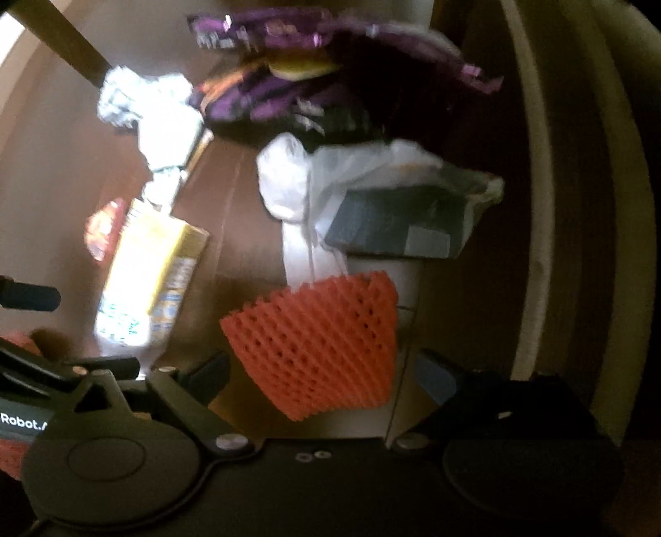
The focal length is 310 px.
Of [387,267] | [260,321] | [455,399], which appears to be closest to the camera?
[455,399]

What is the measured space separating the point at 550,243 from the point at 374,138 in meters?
0.149

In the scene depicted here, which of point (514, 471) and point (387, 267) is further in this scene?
point (387, 267)

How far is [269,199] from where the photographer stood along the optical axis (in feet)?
0.653

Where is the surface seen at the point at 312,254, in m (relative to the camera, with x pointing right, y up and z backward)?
(-0.009, 0.016, -0.198)

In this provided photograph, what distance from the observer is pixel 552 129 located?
175 mm

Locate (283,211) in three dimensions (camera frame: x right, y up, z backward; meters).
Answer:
(-0.029, 0.045, -0.199)

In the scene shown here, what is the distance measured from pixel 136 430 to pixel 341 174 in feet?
0.548

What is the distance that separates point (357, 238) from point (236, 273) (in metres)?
0.087

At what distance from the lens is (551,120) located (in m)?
0.174

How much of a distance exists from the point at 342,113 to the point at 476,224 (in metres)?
0.117

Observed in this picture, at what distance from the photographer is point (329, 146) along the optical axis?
17.7cm

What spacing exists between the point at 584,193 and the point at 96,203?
428 millimetres

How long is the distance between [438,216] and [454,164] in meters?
0.042

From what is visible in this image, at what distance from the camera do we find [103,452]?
4.2 cm

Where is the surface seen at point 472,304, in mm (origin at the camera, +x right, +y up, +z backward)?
(102, -17, -198)

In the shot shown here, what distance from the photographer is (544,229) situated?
0.608 ft

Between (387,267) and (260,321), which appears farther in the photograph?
(387,267)

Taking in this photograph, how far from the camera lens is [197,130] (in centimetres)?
20.0

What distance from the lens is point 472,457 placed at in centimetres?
4.8

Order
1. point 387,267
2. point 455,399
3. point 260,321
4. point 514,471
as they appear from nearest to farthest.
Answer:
point 514,471 < point 455,399 < point 260,321 < point 387,267

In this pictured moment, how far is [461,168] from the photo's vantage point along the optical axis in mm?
188

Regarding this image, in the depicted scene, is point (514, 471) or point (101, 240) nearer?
point (514, 471)
